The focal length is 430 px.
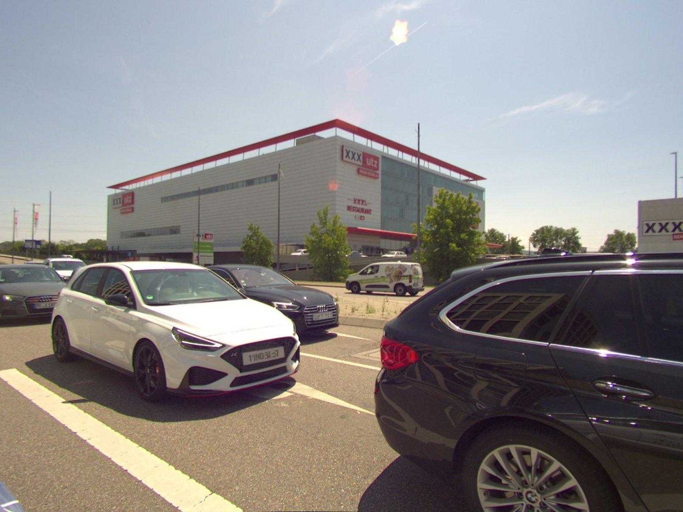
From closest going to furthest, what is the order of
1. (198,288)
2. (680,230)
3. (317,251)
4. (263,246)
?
(198,288), (680,230), (317,251), (263,246)

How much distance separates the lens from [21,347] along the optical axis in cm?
700

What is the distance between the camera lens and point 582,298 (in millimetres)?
2098

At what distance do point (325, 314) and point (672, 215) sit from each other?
32.5 meters

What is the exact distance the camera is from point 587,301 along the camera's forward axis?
6.69ft

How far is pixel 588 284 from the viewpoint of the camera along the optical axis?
2.11 metres

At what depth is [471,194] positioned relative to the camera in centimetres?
3435

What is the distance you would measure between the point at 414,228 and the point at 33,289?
30086 millimetres

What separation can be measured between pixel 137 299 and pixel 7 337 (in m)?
5.41

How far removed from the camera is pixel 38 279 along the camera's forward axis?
1143cm

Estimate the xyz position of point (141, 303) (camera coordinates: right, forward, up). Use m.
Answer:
(-2.24, 4.64, -0.52)

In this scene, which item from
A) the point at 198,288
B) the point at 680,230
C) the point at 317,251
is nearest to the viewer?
the point at 198,288

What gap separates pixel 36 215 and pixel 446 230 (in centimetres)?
7213

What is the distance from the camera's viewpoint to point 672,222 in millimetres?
30607

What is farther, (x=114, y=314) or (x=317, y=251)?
(x=317, y=251)

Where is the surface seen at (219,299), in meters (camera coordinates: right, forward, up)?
(-1.48, 5.09, -0.52)

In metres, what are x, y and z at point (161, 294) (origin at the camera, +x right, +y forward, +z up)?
(-3.00, 6.90, -0.61)

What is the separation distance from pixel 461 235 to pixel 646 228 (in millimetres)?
12426

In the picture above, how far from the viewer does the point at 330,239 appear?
4178 cm

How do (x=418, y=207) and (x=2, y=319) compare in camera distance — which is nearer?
(x=2, y=319)

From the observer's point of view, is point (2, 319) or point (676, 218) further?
point (676, 218)

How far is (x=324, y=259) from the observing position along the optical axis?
42.1m

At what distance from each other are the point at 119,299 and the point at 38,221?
8319 cm
